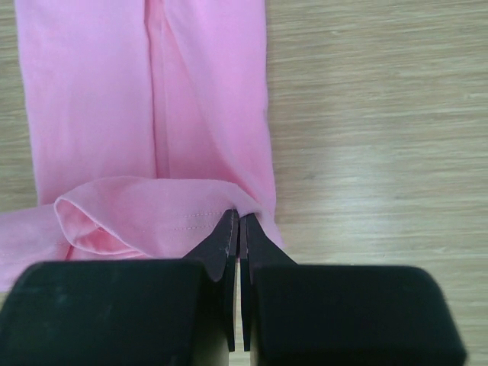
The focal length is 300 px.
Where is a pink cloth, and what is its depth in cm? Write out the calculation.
Pixel: (146, 95)
Edge pixels: (31, 145), (269, 145)
Size in pixels = 269 - 31 = 238 px
Physical size ≈ 23.2 cm
Depth = focal length · physical size / size in pixels = 300 · 23.2 / 238 = 29.2 cm
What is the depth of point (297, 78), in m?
0.264
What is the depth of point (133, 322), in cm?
3.1
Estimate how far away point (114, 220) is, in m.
0.165
